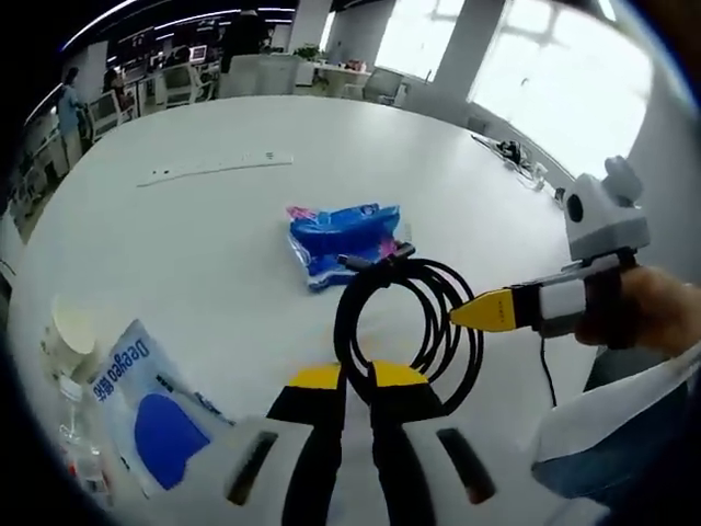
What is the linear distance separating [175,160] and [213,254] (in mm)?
279

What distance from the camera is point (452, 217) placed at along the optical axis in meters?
0.371

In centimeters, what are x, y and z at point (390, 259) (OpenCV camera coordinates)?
(2.2, -0.1, 16.0)

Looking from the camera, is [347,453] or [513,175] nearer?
[347,453]

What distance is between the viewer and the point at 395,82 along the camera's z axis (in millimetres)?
2109

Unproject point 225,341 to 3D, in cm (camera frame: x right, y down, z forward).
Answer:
(-11.3, 6.9, 16.5)

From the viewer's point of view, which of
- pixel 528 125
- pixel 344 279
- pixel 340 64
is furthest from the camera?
pixel 340 64

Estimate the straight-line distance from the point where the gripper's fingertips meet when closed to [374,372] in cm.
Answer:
3.0

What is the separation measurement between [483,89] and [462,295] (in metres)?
2.653

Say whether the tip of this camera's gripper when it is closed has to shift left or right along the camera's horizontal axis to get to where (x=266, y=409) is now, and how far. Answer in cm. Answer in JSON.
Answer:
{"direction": "left", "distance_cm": 6.8}

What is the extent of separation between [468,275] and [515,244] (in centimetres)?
19.4

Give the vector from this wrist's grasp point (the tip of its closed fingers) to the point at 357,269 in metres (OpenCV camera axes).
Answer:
(0.002, -0.045, 0.037)

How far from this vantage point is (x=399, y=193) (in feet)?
1.225

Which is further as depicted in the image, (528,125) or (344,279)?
(528,125)

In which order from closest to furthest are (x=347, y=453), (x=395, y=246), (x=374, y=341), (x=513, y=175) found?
1. (x=347, y=453)
2. (x=374, y=341)
3. (x=395, y=246)
4. (x=513, y=175)

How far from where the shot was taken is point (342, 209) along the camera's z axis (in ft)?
0.980

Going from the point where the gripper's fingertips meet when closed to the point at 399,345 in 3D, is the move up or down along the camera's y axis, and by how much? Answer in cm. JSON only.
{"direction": "down", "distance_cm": 2.9}

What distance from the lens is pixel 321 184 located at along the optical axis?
336mm

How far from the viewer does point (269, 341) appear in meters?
0.178

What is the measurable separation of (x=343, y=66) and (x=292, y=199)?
135.60 inches

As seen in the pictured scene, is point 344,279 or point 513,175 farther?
point 513,175

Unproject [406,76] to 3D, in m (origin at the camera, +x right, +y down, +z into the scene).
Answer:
(0.706, -2.674, 2.517)

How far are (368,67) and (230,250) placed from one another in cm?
452.5

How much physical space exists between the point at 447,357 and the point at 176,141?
0.623 m

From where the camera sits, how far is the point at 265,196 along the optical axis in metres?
0.291

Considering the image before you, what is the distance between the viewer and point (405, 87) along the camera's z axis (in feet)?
7.254

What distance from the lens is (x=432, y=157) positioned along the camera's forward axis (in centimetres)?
54.7
